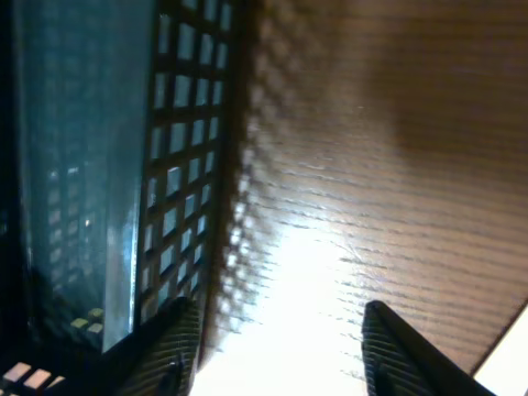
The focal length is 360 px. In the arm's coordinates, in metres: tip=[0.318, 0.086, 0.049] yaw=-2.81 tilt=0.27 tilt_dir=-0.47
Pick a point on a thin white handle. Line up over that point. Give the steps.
Thin white handle: at (505, 374)
Spot straight below the gripper: (306, 245)
Gap right in the picture ≈ 0.085 m
Gap up in the picture ≈ -0.050 m
Picture right, in the arm's axes = (cos(yaw), sin(yaw)) = (cos(-2.81), sin(-2.81)) = (-0.946, -0.326)
Picture up, in the arm's axes = (-sin(yaw), cos(yaw)) = (0.326, -0.946)
Move = gap right * picture right + gap up * picture up = 0.085 * (-0.946, -0.326) + (-0.050) * (0.326, -0.946) = (-0.097, 0.020) m
Target = tip + move = (0.318, 0.086) + (-0.097, 0.020) = (0.221, 0.106) m
Length of the move = sqrt((-0.097)^2 + 0.020^2) = 0.099 m
Lined up already (within 0.02 m)? 0.099 >= 0.02, so no
